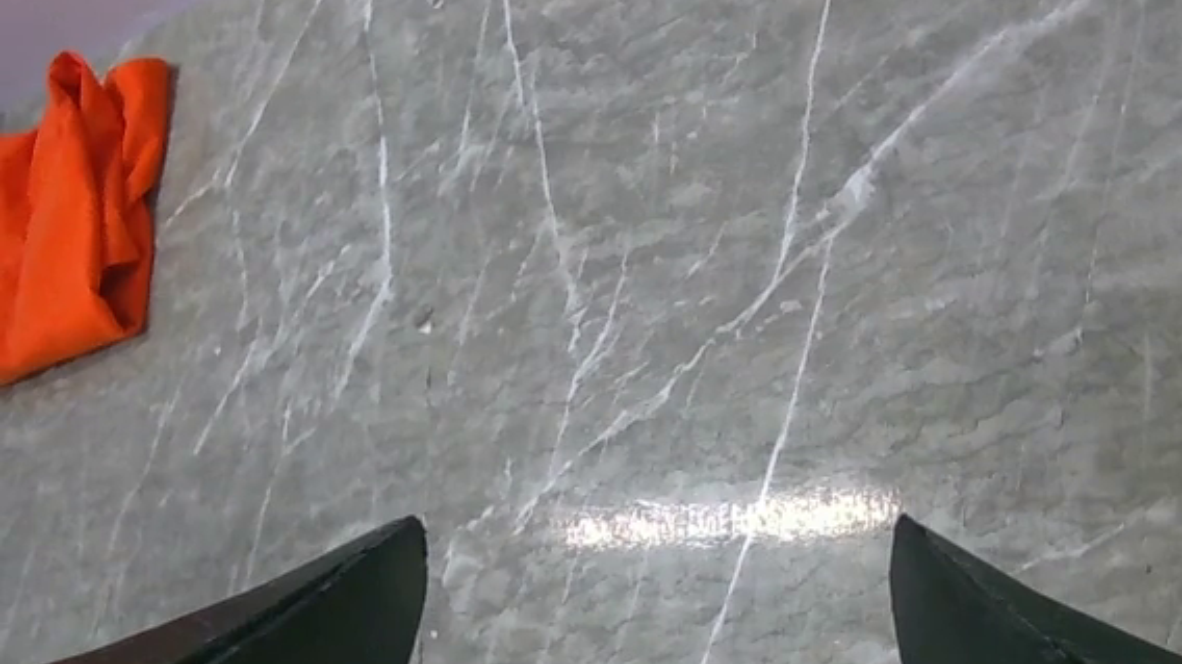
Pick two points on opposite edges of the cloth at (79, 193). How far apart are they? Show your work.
Real size ~ 20.3 cm
Endpoints: (68, 359), (89, 66)
Apparent size = sqrt((89 - 68)**2 + (359 - 66)**2) = 294 px
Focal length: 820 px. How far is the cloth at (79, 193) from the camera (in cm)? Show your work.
Distance = focal length * real size / apparent size = 820 * 20.3 / 294 = 56.6 cm
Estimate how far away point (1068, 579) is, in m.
0.276
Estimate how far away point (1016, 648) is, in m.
0.092
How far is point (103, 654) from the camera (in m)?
0.087
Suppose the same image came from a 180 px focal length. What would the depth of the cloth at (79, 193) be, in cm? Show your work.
Distance = focal length * real size / apparent size = 180 * 20.3 / 294 = 12.4 cm
